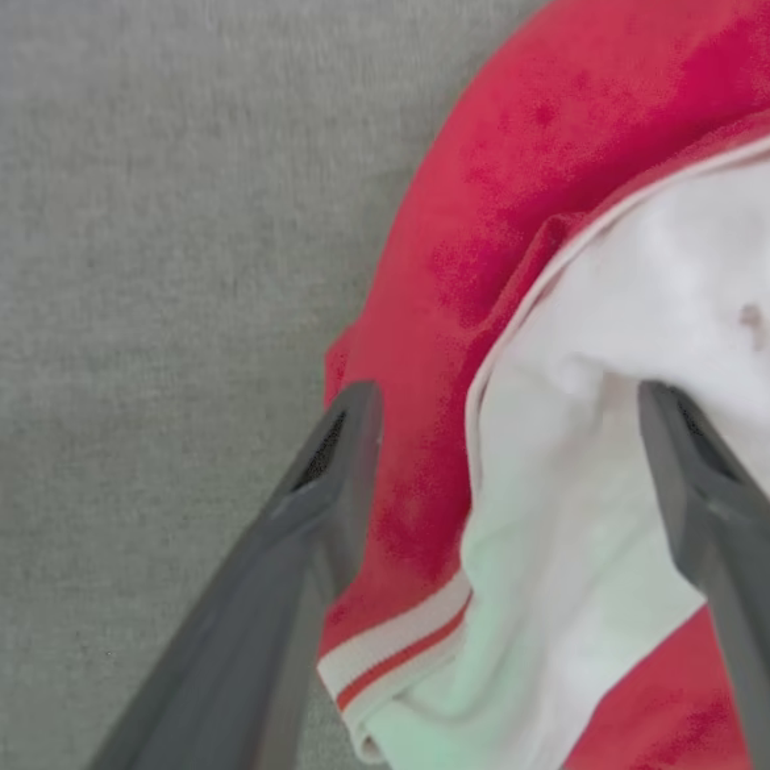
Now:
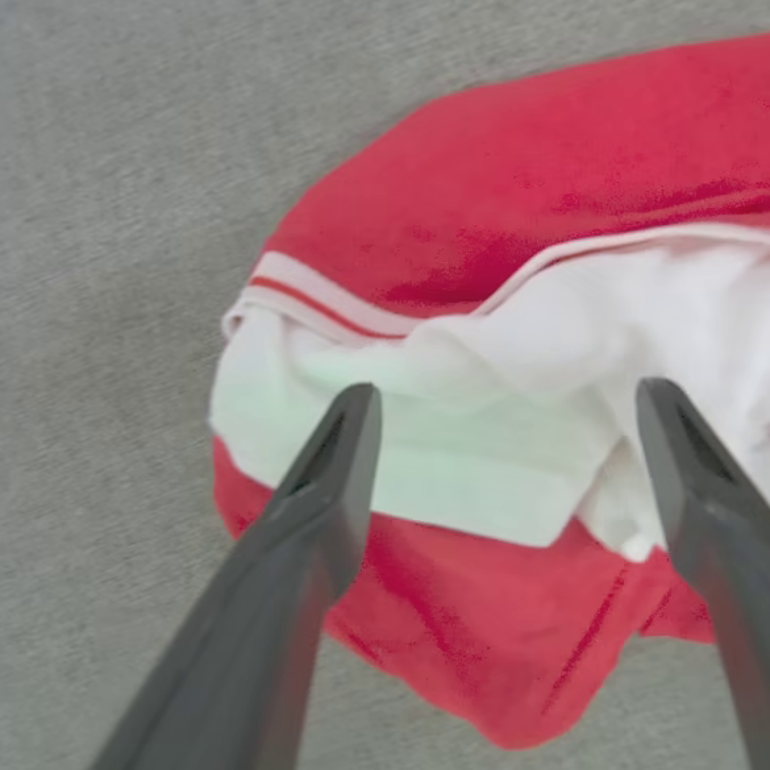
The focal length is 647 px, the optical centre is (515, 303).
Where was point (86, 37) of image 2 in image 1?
out of view
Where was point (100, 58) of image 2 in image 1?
out of view
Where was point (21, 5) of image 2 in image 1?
out of view
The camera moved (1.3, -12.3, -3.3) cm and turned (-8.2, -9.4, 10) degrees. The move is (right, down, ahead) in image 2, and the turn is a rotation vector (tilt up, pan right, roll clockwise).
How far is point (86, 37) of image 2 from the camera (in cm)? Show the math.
In image 1: out of view, so can't triangulate
Estimated depth: about 22.6 cm
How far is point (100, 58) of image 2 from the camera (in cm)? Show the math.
In image 1: out of view, so can't triangulate
Estimated depth: about 22.4 cm
